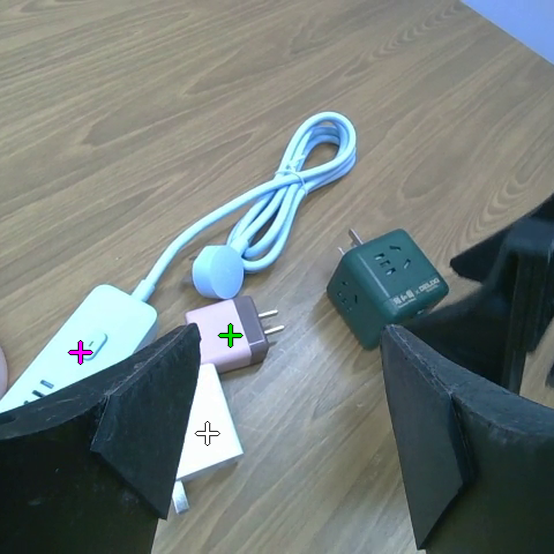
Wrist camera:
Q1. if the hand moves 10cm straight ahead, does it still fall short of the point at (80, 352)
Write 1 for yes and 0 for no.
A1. 0

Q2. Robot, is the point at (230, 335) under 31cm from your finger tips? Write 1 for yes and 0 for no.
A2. 1

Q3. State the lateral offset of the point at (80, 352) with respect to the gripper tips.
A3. left: 12cm

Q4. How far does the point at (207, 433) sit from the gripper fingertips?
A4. 13cm

